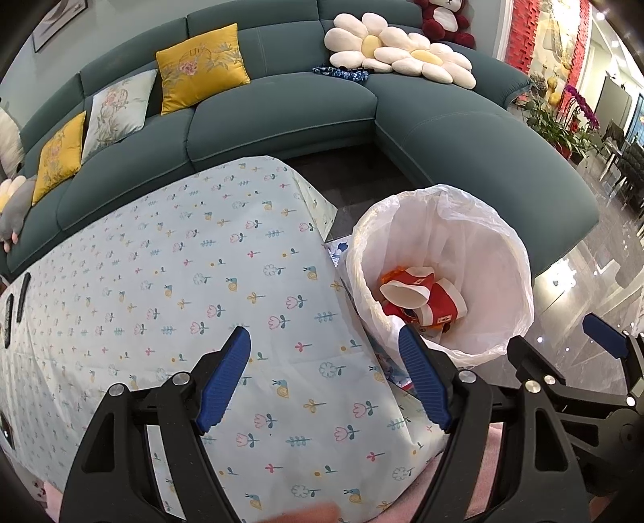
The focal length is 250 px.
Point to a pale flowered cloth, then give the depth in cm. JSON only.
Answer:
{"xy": [181, 290], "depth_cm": 28.5}

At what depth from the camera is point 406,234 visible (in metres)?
0.38

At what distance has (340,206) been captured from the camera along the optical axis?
3.170ft

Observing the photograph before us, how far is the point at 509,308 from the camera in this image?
262 millimetres

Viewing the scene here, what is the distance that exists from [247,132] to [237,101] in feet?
0.60

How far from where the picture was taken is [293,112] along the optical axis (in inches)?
28.34

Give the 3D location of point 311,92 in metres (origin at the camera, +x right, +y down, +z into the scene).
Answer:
(-0.041, -0.607, 0.743)

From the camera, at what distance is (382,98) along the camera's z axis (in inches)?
29.76

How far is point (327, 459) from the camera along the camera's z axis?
17.9 centimetres

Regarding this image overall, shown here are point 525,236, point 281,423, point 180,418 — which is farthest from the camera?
point 525,236

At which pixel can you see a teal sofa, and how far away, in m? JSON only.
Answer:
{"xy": [282, 105], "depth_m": 0.716}

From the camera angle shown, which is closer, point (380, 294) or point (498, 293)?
point (498, 293)

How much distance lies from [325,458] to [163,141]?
0.97m

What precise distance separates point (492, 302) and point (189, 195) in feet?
1.77

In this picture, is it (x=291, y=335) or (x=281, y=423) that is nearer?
(x=281, y=423)

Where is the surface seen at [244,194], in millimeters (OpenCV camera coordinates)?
(-127, -108, 378)

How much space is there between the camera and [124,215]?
0.38m

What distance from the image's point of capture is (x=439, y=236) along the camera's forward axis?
37.2 centimetres

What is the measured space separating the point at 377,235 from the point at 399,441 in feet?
0.85
